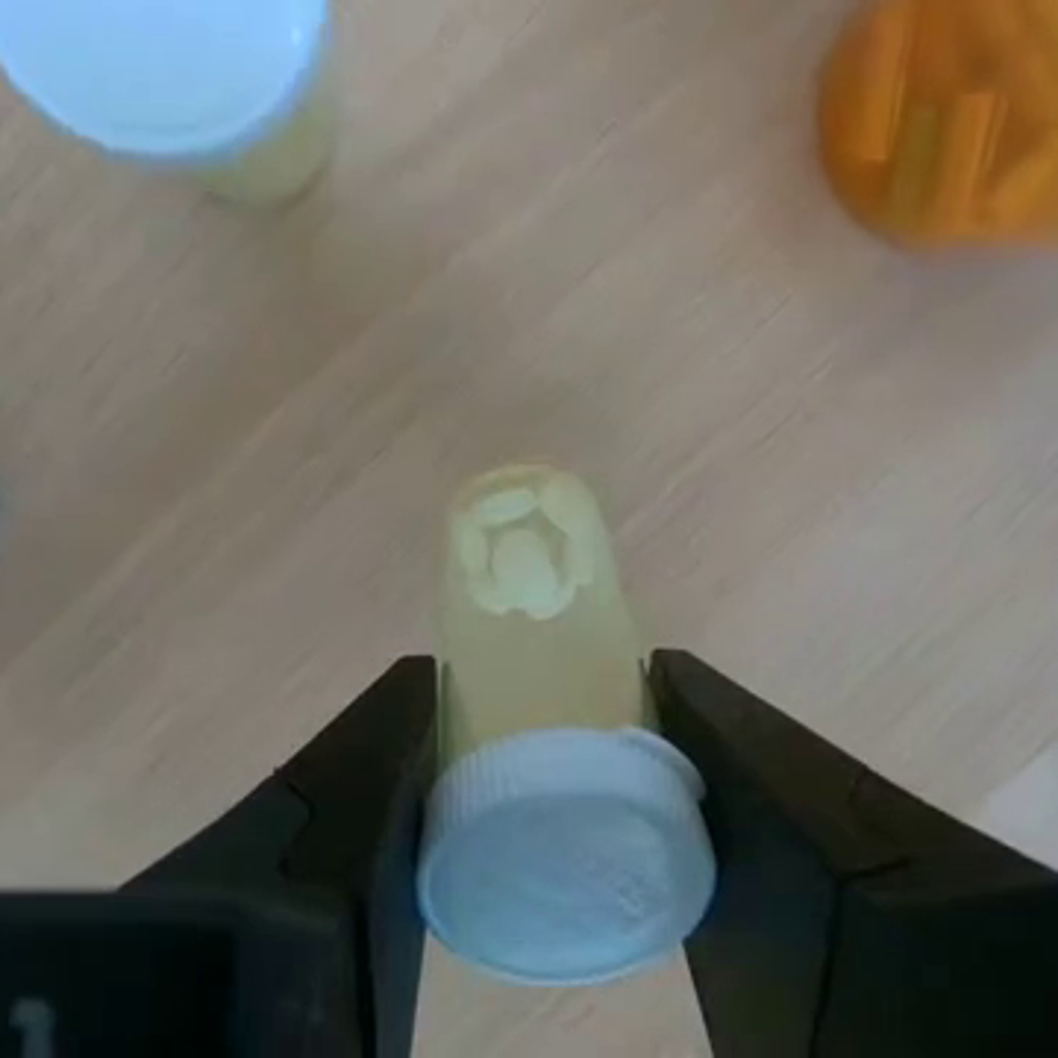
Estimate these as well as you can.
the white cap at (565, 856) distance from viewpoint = 8 cm
